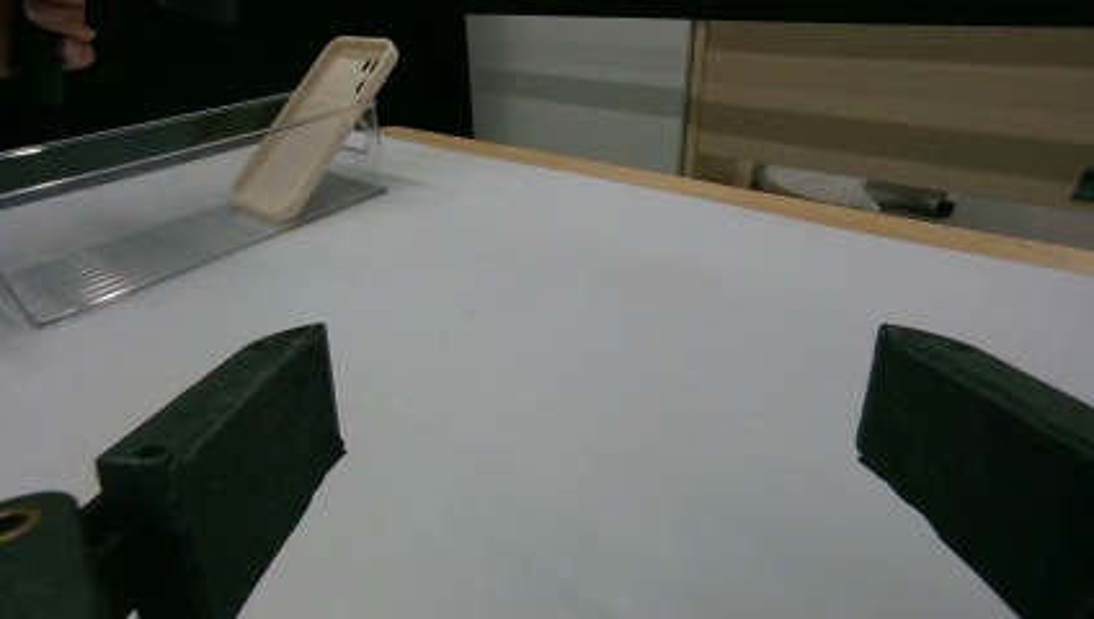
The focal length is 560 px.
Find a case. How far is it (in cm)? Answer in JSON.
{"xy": [308, 127], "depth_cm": 40.5}
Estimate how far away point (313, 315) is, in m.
0.311
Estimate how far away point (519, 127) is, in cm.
177.4
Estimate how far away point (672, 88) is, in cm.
142.4
